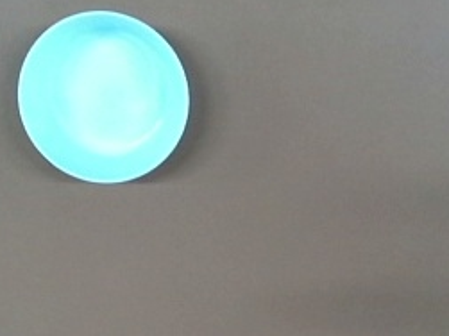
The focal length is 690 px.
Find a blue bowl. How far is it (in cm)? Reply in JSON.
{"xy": [106, 97], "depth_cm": 52.4}
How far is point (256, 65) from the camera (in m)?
0.53
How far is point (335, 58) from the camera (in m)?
0.53
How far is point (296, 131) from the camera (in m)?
0.54
